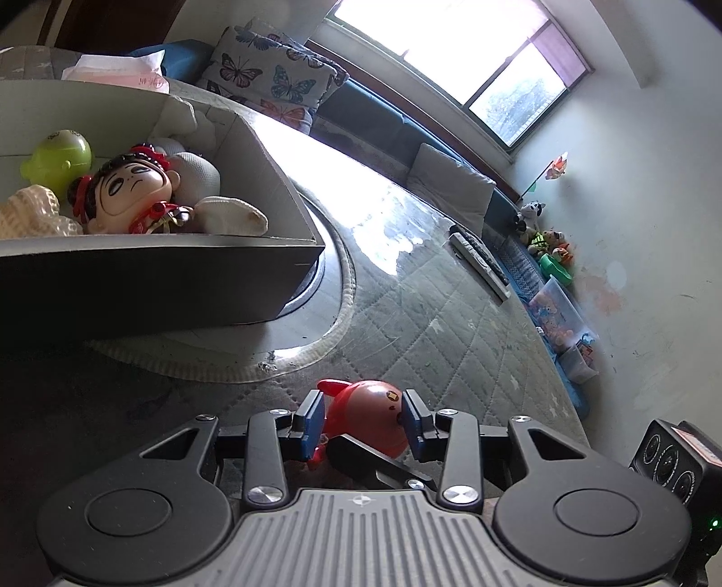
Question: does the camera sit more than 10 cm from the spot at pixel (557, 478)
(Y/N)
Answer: N.

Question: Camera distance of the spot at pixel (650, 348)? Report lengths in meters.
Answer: Roughly 1.381 m.

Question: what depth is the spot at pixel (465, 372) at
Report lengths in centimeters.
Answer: It's about 34.4 cm away.

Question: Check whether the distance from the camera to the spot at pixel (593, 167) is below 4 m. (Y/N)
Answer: Y.

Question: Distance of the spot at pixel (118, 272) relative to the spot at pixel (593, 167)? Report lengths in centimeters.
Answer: Around 278.9 cm.

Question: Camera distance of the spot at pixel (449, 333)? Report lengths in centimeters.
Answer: It's roughly 37.5 cm from the lens.

